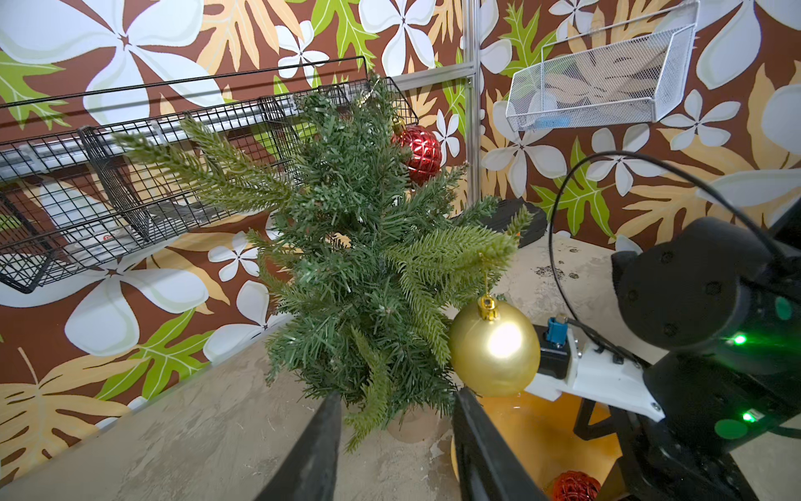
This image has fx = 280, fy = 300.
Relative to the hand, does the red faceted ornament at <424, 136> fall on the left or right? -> right
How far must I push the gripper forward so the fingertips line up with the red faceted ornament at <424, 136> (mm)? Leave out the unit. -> 201
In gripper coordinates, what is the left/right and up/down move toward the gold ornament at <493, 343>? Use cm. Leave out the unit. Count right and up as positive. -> [5.5, -3.3]
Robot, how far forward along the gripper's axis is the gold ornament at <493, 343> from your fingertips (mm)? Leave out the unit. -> 60
